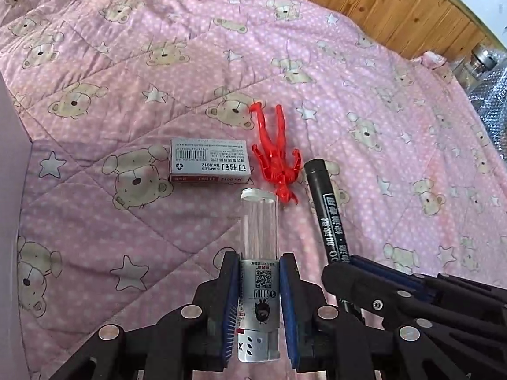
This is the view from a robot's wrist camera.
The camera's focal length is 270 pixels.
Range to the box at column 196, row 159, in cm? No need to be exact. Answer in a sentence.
The range from the camera to the box at column 196, row 159 is 22 cm.
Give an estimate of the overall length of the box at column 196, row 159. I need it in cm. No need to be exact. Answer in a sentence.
The real-world length of the box at column 196, row 159 comes to approximately 7 cm.
